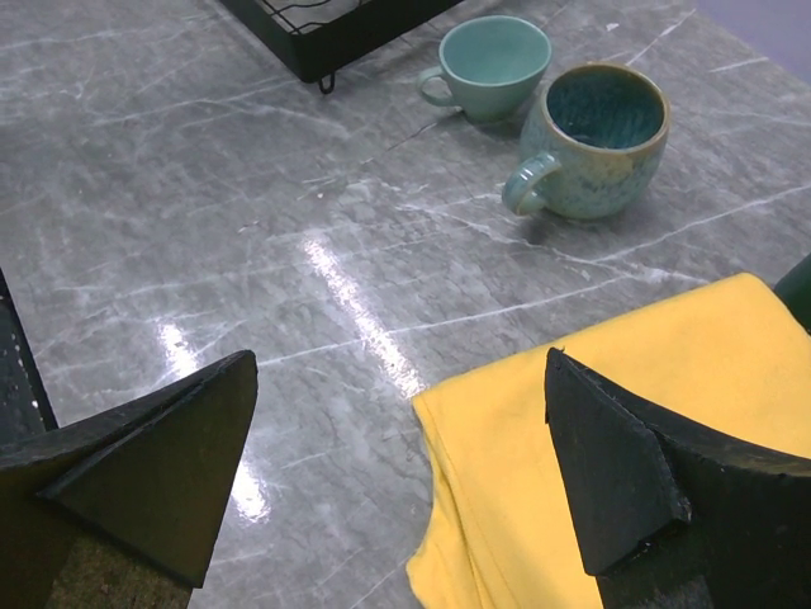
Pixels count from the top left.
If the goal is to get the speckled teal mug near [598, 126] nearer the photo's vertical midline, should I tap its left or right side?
Right.
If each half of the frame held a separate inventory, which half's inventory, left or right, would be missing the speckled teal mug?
Left.
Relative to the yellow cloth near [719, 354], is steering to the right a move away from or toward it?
Toward.
